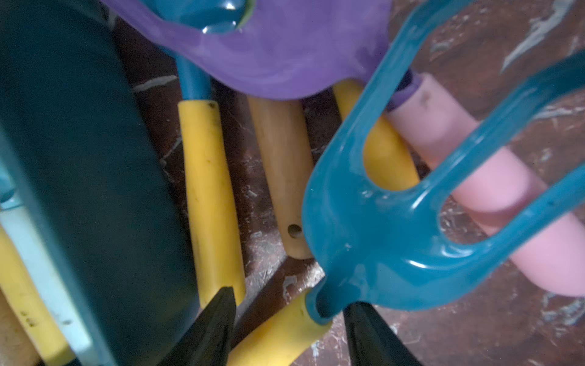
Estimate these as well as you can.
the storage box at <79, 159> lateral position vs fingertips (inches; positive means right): -2.9
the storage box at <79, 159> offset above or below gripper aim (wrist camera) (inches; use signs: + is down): -2.4
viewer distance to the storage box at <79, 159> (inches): 2.8
